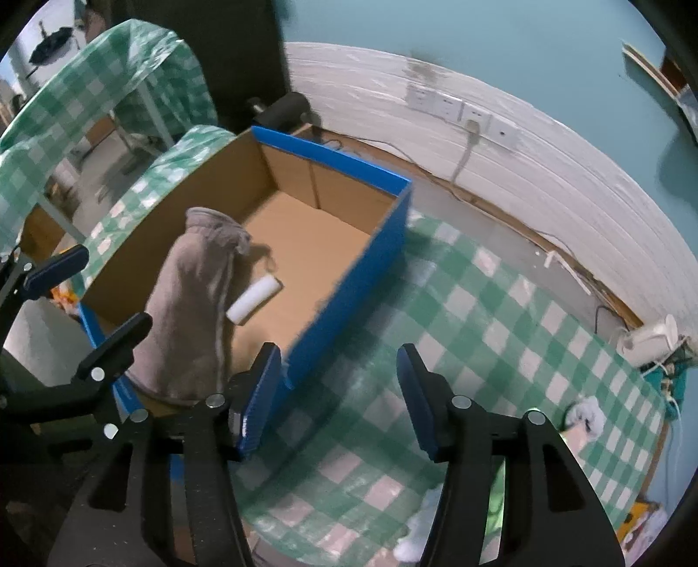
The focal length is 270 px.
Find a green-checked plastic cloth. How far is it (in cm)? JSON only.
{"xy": [338, 475], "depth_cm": 20.5}
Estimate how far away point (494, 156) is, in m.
0.619
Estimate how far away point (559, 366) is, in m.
0.234
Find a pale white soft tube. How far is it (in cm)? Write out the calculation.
Position in the image: (265, 286)
Edge pixels: (228, 318), (276, 278)
Apparent span = sqrt((276 - 228)^2 + (318 - 278)^2) = 62 px
Real span ≈ 7.0 cm
Distance from the camera = focal length * real span / apparent span = 270 * 7.0 / 62 = 30.5 cm
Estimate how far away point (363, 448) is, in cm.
21.7
